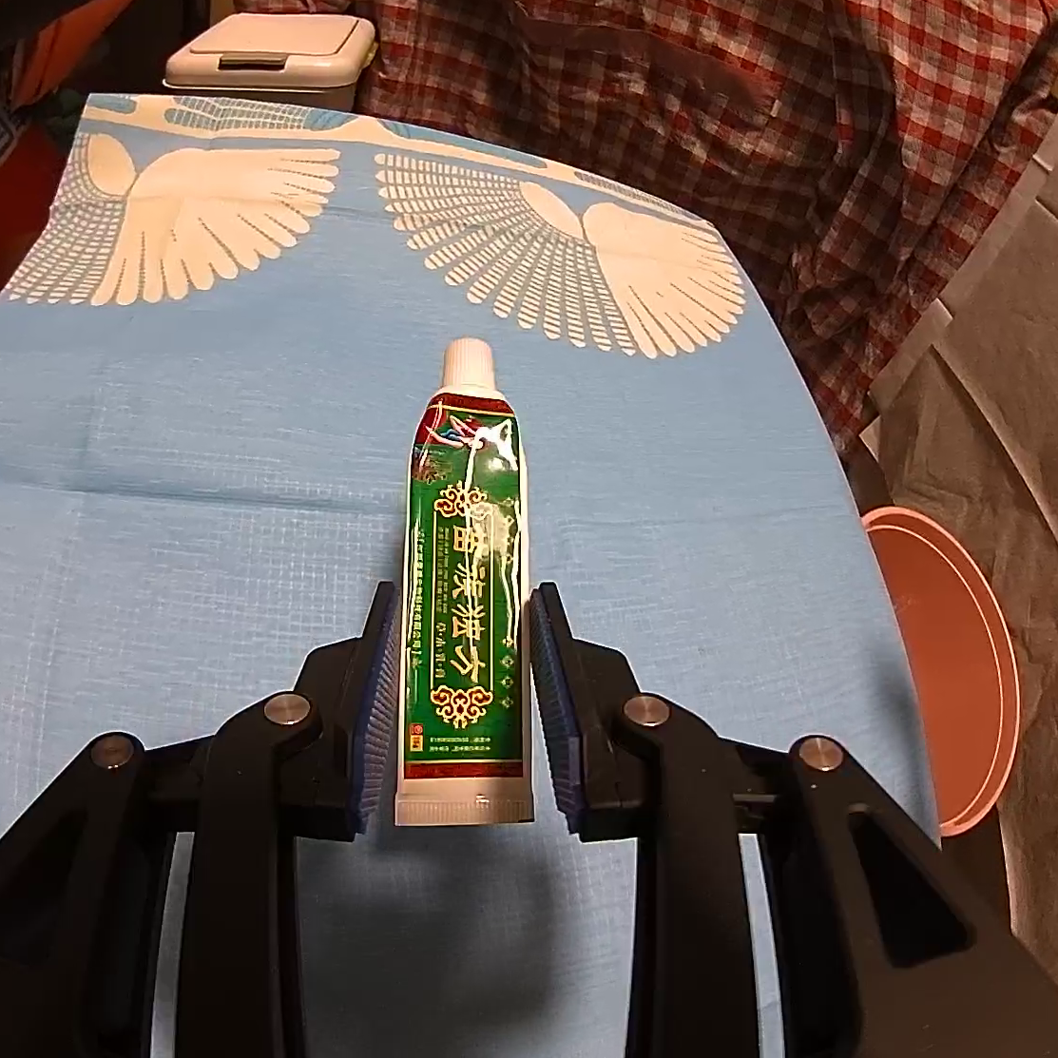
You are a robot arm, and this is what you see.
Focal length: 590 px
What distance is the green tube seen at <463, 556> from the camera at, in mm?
124 mm.

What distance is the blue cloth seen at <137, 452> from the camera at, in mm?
204 mm.

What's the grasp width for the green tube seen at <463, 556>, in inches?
1 in.

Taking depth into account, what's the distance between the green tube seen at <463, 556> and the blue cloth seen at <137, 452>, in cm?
15 cm.

